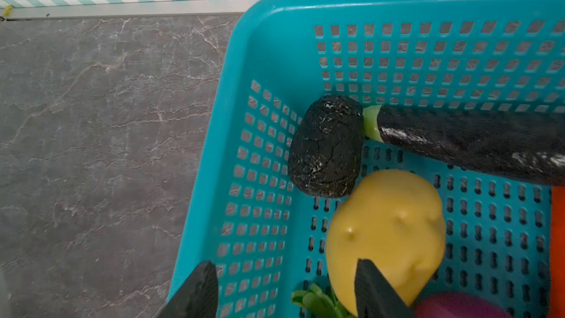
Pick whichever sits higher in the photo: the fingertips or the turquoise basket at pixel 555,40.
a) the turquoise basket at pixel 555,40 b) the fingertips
a

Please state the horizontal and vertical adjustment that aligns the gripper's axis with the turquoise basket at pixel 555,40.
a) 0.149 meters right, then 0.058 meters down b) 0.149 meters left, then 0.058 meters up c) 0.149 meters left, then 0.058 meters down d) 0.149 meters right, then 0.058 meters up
d

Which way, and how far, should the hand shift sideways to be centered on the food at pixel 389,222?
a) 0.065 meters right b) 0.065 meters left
a

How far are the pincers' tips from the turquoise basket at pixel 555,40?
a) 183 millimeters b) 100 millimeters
a

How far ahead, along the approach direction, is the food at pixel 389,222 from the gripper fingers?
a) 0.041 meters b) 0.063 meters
b

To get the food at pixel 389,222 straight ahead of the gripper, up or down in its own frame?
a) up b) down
b

